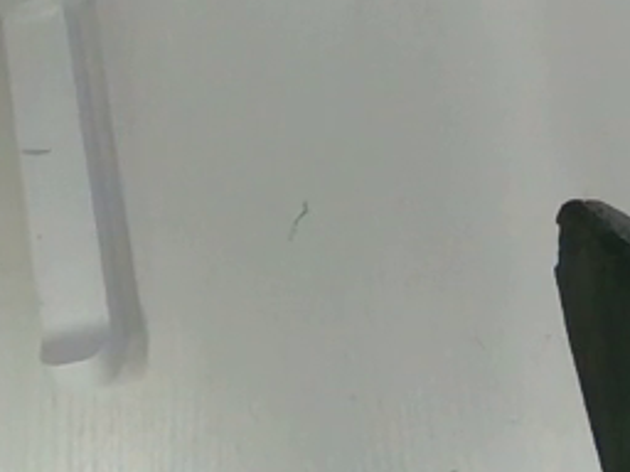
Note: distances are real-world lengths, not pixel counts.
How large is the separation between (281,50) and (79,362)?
151 millimetres

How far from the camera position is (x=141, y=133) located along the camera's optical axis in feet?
1.469

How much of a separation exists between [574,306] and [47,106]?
13.00 inches

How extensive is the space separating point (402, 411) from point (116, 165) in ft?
0.502

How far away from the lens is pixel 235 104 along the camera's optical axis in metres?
0.444

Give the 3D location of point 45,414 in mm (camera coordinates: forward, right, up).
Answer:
(438, -110, -71)

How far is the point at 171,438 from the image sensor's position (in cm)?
43.0

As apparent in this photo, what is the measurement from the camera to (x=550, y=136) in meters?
0.424

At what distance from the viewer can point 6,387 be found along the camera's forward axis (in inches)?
17.41

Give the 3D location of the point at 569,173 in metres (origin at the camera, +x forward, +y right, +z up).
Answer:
(0.421, 0.099, 0.025)

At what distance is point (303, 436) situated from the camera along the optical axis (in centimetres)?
42.3

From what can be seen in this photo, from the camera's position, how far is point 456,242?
0.424 m

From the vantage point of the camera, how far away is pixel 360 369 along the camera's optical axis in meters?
0.423

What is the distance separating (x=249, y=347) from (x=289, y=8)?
0.467 ft

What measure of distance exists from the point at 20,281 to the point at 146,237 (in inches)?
2.25

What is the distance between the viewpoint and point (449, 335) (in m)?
0.420

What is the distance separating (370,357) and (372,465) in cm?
4.0

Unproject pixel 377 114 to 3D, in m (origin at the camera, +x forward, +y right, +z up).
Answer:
(0.435, 0.025, 0.050)
